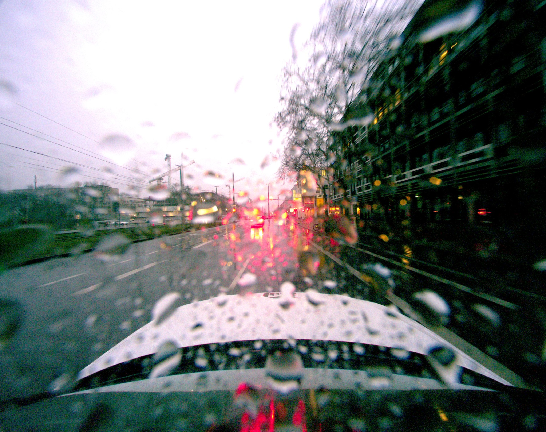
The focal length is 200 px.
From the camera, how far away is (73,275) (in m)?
5.58

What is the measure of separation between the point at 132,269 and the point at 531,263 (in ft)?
36.4

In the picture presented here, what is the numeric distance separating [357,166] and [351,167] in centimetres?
50

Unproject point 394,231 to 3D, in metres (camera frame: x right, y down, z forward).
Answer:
(8.14, 1.16, 14.19)

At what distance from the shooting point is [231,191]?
1991 inches

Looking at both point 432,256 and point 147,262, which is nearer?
point 147,262

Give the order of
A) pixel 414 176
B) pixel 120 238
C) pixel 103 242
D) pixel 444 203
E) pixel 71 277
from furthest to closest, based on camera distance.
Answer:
pixel 444 203 → pixel 414 176 → pixel 120 238 → pixel 103 242 → pixel 71 277

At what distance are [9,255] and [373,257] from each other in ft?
48.0

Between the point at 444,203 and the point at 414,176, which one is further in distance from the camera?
the point at 444,203

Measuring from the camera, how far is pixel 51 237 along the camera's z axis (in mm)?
17254

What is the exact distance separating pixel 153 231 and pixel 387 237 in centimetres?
2206

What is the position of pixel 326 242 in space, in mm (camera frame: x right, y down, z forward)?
(4797, 2604, 19639)

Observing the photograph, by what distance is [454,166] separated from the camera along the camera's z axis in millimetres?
14955

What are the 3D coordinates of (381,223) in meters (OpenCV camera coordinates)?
(9.74, 0.82, 18.99)

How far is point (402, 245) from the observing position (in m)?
9.76

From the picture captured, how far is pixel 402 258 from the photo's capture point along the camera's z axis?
23.6 feet

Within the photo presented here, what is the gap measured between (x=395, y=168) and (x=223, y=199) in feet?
123

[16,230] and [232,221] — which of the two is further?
[232,221]

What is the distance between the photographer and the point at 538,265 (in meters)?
5.31

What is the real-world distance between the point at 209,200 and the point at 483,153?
3349 centimetres

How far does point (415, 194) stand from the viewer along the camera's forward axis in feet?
72.8

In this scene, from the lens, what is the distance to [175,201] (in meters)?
45.4

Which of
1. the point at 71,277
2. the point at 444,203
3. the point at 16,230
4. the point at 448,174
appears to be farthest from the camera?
the point at 16,230
